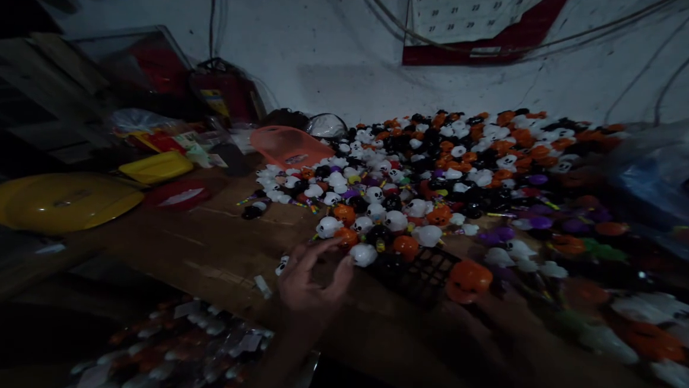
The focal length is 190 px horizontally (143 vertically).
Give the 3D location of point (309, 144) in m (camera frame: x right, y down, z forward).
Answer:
(-0.136, -0.254, 0.758)

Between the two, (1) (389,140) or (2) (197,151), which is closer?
(1) (389,140)

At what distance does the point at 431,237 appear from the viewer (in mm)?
242

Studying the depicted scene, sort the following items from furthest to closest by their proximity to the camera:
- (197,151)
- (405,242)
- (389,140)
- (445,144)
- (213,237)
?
(197,151)
(389,140)
(445,144)
(213,237)
(405,242)

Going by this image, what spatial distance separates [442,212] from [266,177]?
1.619 feet

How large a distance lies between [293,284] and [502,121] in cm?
73.1

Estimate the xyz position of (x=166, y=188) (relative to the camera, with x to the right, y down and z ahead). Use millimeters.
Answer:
(-537, -22, 615)

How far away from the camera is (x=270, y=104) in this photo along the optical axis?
1.022m

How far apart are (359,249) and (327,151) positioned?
60.4 centimetres

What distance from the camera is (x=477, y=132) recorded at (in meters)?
0.524

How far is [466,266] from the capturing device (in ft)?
0.549

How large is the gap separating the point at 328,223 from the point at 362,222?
0.053 metres

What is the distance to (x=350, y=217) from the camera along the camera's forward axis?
304 mm

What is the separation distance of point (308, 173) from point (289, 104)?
68.5cm

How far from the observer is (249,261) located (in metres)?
0.369

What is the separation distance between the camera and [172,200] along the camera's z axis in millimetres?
550

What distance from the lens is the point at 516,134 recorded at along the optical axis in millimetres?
476

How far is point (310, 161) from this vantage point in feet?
2.471

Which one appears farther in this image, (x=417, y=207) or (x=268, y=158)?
(x=268, y=158)

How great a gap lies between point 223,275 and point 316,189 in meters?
0.273

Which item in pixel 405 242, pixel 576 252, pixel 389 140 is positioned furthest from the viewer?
pixel 389 140

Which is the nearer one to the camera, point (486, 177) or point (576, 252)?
point (576, 252)

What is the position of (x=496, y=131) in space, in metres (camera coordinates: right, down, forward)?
(0.418, -0.228, 0.486)
